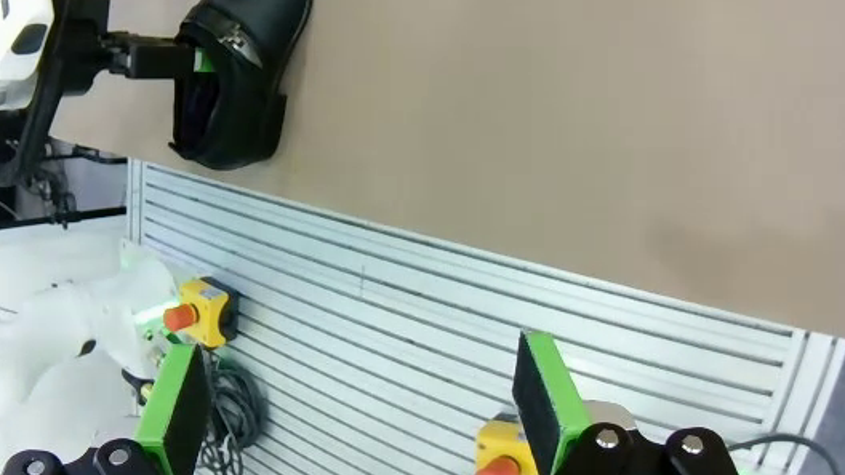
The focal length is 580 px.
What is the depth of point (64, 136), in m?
0.85
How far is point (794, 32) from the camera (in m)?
0.28
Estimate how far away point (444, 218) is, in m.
0.46
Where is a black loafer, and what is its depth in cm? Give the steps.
Location: (247, 23)
Endpoints: (191, 12), (297, 38)
Span in pixels = √((297 − 191)² + (38 − 12)²) = 109 px
Physical span ≈ 9.8 cm
Distance from the camera = focal length × physical span / span in pixels = 580 × 9.8 / 109 = 52.1 cm
